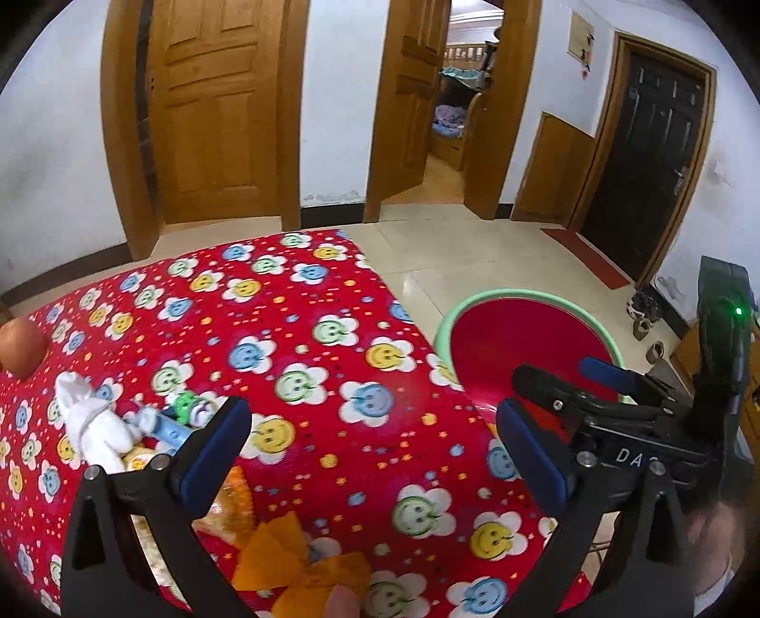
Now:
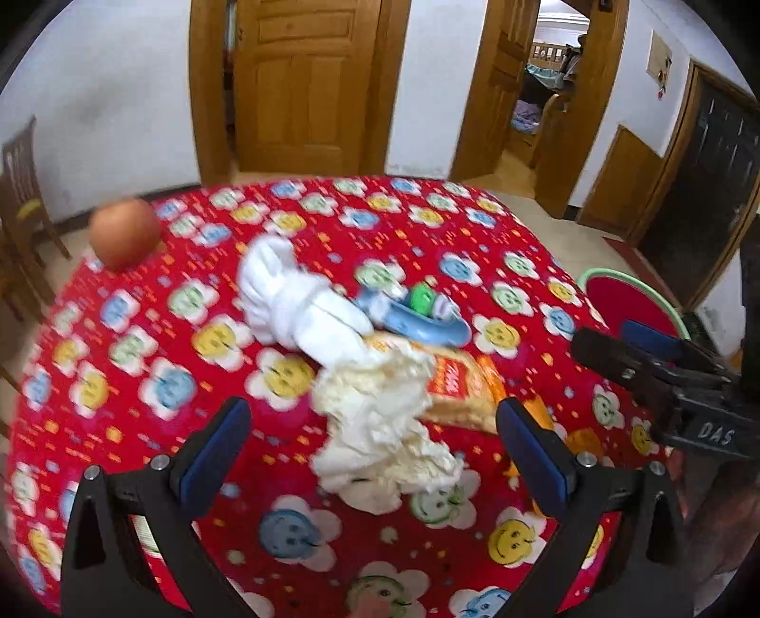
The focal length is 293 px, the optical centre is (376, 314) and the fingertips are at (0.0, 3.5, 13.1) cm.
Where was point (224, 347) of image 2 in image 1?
[70, 451]
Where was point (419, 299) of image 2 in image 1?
[179, 409]
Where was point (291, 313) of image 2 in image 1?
[75, 438]
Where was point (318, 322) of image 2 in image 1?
[93, 443]
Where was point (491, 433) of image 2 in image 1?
[230, 545]
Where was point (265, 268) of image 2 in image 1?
[61, 401]
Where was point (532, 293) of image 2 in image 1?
[336, 368]
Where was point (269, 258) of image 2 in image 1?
[60, 393]
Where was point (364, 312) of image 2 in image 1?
[135, 427]
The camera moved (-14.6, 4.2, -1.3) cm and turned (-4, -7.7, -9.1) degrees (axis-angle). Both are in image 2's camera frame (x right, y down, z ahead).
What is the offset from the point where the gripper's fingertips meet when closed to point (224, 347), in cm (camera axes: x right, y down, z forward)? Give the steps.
Same point in image 1: (70, 451)
Lens distortion: too large to triangulate
Estimated depth ≈ 16.4 cm
Right of the camera ≈ -9.5 cm
Down from the camera ≈ 2.0 cm
Offset = (right, down, depth) - fingertips = (-9.5, 2.0, 16.4) - (0.0, 3.5, 13.1) = (-9.5, -1.5, 3.3) cm
Between the fingers? no
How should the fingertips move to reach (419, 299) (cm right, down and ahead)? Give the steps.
Same point in image 1: (179, 409)
Lens distortion: too large to triangulate
Estimated depth ≈ 19.0 cm
Right of the camera = (x - centre x) * depth / focal length = (419 - 376) * 19.0 / 293 = 2.8 cm
Down from the camera = (y - centre y) * depth / focal length = (299 - 314) * 19.0 / 293 = -1.0 cm
Offset = (right, down, depth) - fingertips = (2.8, -1.0, 19.0) - (0.0, 3.5, 13.1) = (2.8, -4.5, 5.9) cm
Between the fingers? no
